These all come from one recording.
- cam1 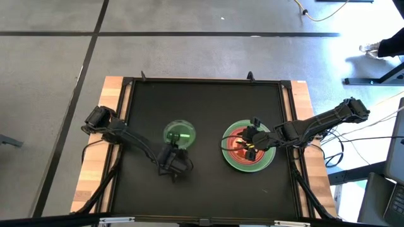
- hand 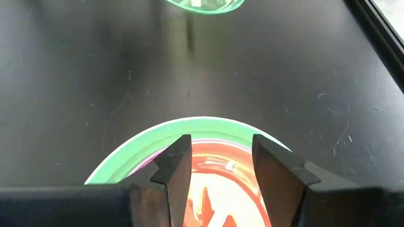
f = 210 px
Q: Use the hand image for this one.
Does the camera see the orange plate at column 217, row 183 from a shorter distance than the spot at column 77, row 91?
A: Yep.
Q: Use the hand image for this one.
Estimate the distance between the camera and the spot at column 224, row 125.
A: Its depth is about 232 millimetres.
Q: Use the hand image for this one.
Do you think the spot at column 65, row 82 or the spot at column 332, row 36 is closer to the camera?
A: The spot at column 65, row 82 is closer.
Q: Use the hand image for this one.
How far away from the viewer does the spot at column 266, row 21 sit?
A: Approximately 369 millimetres.
